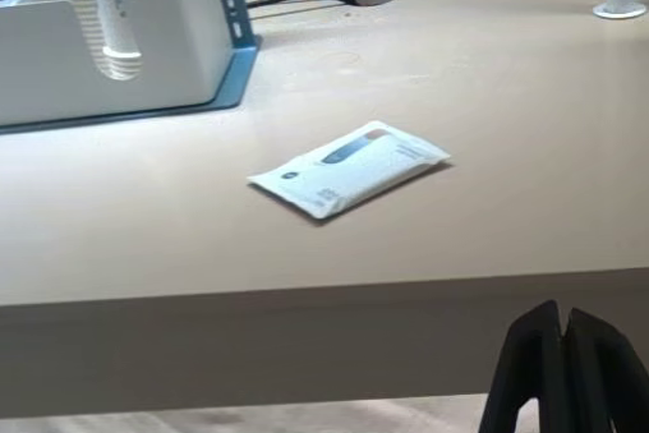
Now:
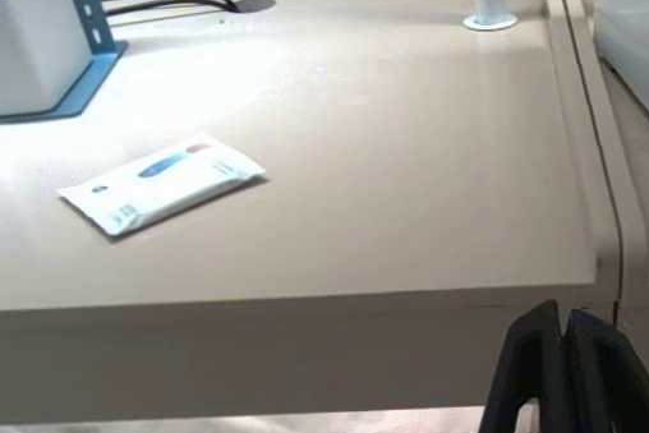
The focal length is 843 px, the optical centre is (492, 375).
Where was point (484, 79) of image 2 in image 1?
[630, 66]
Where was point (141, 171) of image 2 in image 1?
[324, 158]
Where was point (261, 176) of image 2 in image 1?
[445, 161]
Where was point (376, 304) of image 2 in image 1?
[596, 282]
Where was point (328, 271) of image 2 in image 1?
[544, 250]
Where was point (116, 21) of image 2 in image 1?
[251, 15]
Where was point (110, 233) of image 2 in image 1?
[315, 216]
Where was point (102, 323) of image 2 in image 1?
[326, 304]
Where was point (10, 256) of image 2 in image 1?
[219, 241]
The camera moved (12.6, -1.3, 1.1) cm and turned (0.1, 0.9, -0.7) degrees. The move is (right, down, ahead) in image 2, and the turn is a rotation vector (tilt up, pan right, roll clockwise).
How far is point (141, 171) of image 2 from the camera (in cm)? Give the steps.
Same point in image 1: (324, 158)
Lens distortion: small
Without the rotation = (324, 158) rotated by (-0.1, -0.9, 0.7) degrees = (313, 157)
Parallax in x = 313 - 141 = 172 px
Pixels from centre = 313 - 492 = -179 px
Depth = (focal length × move right - pixels from centre × move ahead) / parallax = (843 × 12.6 - (-179) × 1.1) / 172 = (10621.8 - (-196.9)) / 172 = 10818.7 / 172 = 62.9 cm
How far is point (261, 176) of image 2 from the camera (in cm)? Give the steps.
Same point in image 1: (445, 161)
Lens distortion: small
Without the rotation = (445, 161) rotated by (-0.1, -0.9, 0.7) degrees = (434, 162)
Parallax in x = 434 - 261 = 173 px
Pixels from centre = 434 - 492 = -58 px
Depth = (focal length × move right - pixels from centre × move ahead) / parallax = (843 × 12.6 - (-58) × 1.1) / 173 = (10621.8 - (-63.8)) / 173 = 10685.6 / 173 = 61.8 cm
